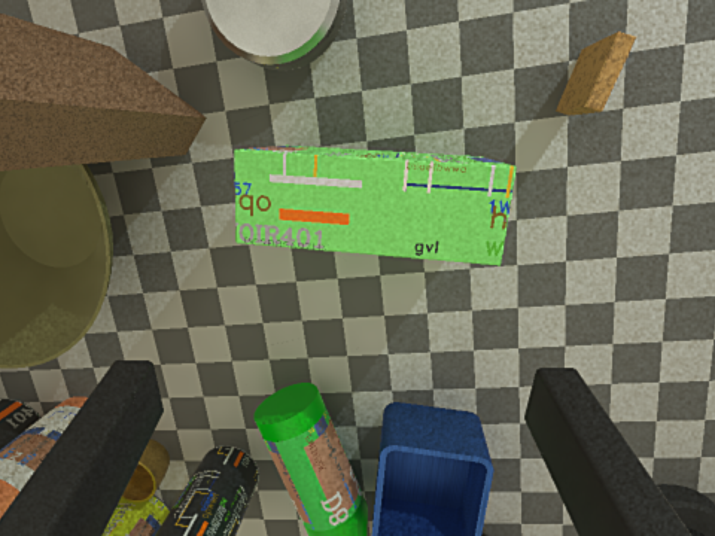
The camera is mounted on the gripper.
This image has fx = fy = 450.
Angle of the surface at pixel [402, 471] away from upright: 90°
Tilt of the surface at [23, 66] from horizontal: 90°
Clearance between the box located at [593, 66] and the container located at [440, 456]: 225 millimetres
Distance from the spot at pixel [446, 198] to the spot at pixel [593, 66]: 124 millimetres
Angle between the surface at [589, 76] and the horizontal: 90°
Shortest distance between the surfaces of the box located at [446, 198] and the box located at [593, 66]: 52 millimetres
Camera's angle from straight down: 17°
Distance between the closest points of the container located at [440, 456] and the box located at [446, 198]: 147 millimetres
